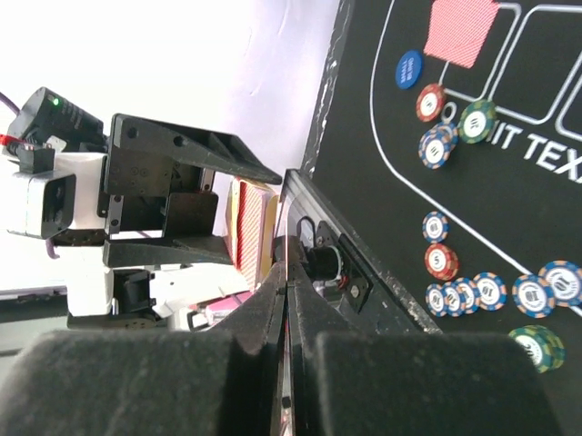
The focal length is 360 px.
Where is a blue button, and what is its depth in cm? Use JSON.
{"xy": [409, 68], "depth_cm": 47.8}
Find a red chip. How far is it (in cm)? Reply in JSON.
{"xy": [431, 99], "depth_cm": 42.9}
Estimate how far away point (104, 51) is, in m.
0.63
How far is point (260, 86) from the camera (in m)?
0.75
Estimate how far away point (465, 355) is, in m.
0.03
